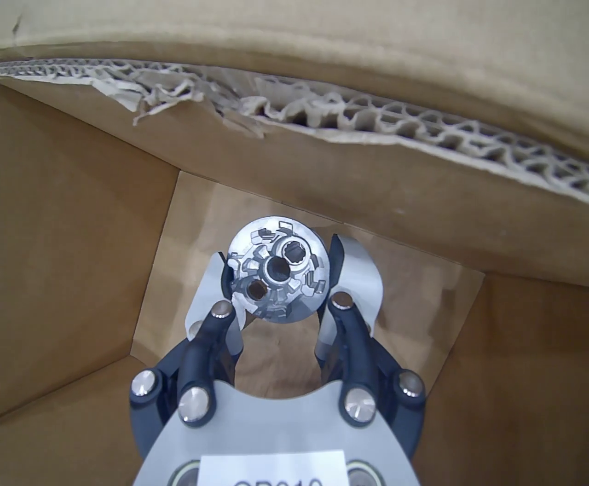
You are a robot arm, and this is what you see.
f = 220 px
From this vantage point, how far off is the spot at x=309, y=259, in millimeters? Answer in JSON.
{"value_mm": 110}

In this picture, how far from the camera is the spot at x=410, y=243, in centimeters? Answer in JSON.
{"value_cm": 16.3}

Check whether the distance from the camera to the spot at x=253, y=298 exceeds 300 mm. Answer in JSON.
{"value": false}

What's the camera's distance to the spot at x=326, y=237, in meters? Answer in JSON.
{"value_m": 0.188}

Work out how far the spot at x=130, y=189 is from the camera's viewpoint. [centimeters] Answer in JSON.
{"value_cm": 18.0}

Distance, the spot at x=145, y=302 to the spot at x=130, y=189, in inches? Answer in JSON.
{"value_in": 4.8}

